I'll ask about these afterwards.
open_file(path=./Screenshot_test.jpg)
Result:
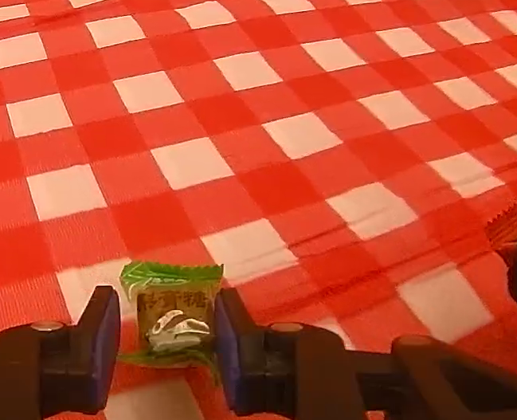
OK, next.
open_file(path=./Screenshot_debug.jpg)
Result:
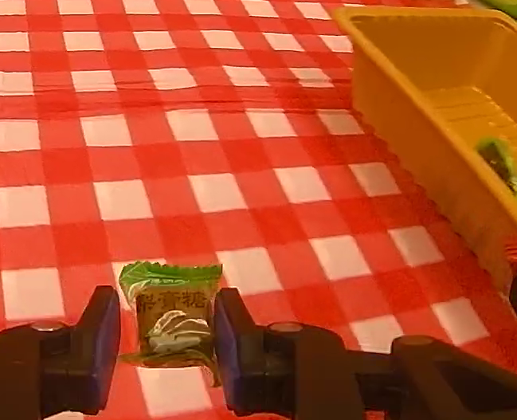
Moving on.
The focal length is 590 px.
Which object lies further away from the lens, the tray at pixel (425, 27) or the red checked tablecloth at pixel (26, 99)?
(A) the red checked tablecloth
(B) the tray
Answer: B
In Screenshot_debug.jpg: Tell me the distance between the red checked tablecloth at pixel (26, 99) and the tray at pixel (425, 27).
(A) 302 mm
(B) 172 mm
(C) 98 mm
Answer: A
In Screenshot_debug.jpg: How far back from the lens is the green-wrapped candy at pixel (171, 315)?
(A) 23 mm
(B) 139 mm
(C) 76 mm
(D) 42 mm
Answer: B
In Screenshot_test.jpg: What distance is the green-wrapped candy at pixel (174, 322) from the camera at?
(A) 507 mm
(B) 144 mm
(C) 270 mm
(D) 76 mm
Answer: B
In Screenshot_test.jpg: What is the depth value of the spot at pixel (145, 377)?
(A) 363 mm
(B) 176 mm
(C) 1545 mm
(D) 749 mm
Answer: B
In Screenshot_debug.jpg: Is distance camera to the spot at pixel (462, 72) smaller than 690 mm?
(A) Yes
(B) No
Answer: A
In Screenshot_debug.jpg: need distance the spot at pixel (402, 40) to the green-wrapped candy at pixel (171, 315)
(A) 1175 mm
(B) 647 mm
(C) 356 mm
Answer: C
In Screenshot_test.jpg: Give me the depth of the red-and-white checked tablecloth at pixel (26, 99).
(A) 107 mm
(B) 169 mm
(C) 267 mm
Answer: C
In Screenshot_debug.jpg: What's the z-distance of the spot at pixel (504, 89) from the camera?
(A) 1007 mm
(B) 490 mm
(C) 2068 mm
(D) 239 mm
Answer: B
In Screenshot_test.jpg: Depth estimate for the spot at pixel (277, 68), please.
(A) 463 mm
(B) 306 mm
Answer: B
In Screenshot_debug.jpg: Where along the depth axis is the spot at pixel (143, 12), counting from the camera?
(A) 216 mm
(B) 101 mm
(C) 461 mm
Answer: C
